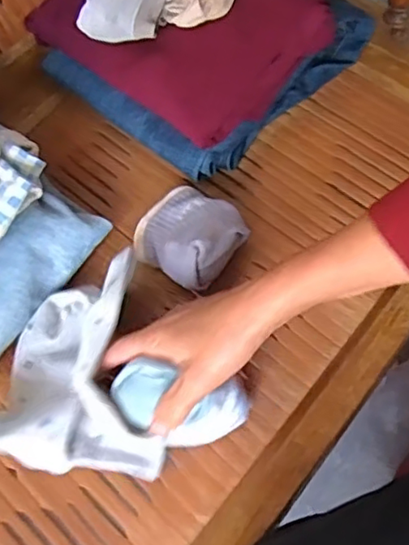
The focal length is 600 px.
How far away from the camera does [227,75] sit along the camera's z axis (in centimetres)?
54.8

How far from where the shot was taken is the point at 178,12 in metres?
0.56

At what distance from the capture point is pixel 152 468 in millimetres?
485

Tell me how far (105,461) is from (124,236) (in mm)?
199

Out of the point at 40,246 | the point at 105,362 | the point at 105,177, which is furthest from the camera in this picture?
the point at 105,177

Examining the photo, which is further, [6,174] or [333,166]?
[333,166]

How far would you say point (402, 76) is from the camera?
59.8 centimetres

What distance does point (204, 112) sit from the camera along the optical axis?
0.55 metres

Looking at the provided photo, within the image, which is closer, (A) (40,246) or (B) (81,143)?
(A) (40,246)

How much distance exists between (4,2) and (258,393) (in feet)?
1.51

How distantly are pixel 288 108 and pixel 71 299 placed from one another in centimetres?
28.5

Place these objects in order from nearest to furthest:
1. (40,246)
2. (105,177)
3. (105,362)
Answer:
(105,362) → (40,246) → (105,177)

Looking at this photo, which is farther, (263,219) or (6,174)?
(263,219)

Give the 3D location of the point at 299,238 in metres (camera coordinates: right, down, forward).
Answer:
(0.089, -0.032, 0.550)

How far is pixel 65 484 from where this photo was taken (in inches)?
19.74

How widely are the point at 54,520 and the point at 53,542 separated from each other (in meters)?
0.01

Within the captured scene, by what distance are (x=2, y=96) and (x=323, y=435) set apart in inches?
18.87

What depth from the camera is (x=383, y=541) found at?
38.5cm

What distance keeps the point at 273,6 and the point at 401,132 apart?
0.18m

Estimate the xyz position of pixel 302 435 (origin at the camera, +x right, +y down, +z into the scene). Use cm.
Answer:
(7.7, 12.5, 47.2)

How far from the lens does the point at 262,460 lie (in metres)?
0.47

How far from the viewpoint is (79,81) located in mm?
614

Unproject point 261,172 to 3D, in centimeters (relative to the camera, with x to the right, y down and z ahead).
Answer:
(5.7, -10.1, 59.0)
